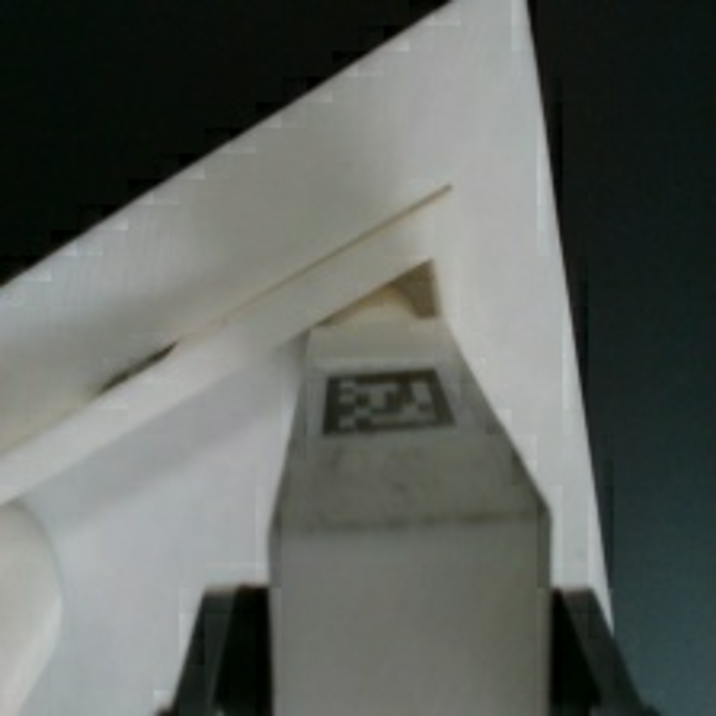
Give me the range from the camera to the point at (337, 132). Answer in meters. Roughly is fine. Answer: 0.11
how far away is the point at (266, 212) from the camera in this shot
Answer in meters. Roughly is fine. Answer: 0.11
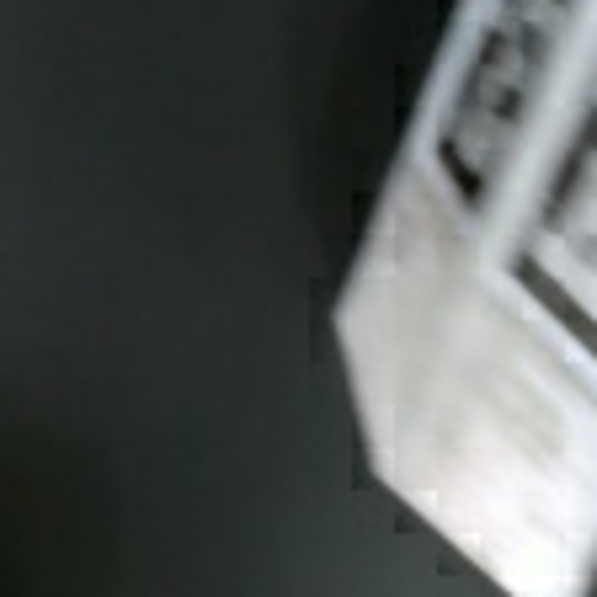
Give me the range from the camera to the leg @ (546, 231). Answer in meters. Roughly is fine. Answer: 0.11
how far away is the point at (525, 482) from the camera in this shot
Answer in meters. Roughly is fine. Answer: 0.11
